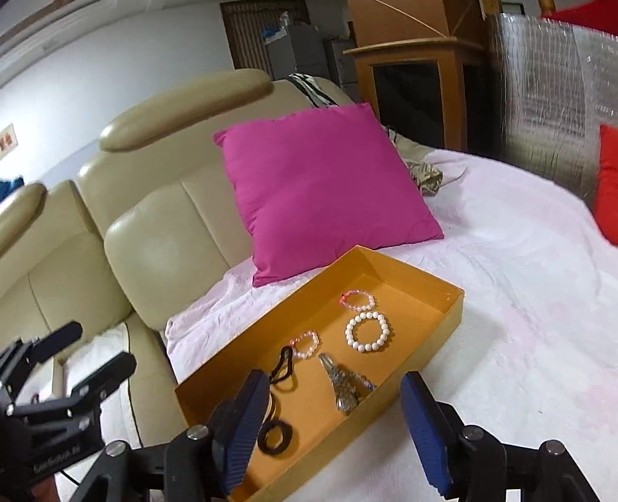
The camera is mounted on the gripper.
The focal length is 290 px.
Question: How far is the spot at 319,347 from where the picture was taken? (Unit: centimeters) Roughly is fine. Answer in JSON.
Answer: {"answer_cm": 40}

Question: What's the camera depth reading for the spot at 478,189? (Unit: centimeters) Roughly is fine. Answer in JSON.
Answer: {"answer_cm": 60}

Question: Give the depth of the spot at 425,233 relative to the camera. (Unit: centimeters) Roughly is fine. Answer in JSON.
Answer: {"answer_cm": 57}

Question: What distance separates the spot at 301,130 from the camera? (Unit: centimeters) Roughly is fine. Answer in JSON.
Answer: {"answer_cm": 57}

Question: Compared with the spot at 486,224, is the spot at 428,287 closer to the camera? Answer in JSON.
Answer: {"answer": true}

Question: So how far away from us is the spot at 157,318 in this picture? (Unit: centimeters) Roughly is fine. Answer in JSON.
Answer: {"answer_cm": 58}

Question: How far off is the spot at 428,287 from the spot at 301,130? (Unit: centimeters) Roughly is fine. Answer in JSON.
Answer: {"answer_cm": 40}

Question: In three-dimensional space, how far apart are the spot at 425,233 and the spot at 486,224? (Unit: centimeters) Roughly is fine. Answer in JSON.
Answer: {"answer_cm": 16}

